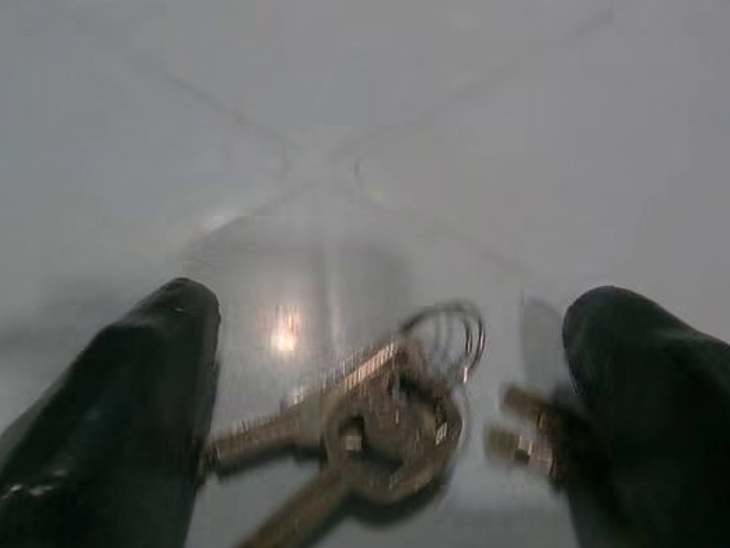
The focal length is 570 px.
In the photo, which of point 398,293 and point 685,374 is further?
point 398,293

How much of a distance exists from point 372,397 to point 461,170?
7.0cm

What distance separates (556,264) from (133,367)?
0.314ft

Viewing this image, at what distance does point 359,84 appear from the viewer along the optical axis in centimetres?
17.0

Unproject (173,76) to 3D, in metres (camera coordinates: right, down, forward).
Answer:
(-0.055, -0.056, 0.161)

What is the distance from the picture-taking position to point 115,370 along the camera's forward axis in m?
0.067

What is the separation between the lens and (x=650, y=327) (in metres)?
0.081

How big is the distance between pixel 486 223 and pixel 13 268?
103 mm

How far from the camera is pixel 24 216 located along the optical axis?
12.3 centimetres

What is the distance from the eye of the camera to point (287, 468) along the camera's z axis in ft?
0.321

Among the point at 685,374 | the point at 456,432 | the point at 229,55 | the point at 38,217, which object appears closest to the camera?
the point at 685,374

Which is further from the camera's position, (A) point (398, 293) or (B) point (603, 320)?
(A) point (398, 293)

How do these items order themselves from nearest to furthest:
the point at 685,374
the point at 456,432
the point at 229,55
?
the point at 685,374, the point at 456,432, the point at 229,55

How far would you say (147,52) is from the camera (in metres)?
0.168

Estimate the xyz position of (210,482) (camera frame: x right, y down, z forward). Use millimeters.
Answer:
(-26, 35, 94)

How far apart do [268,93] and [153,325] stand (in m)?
0.103

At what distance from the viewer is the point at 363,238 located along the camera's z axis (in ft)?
0.433

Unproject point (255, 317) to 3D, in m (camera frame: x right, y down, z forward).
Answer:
(-0.022, 0.009, 0.116)

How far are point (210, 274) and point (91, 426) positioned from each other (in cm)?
6.3

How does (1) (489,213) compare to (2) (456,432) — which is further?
(1) (489,213)

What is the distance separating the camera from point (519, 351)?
11.5 cm

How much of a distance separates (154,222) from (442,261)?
6.5cm

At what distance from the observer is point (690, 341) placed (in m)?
0.076
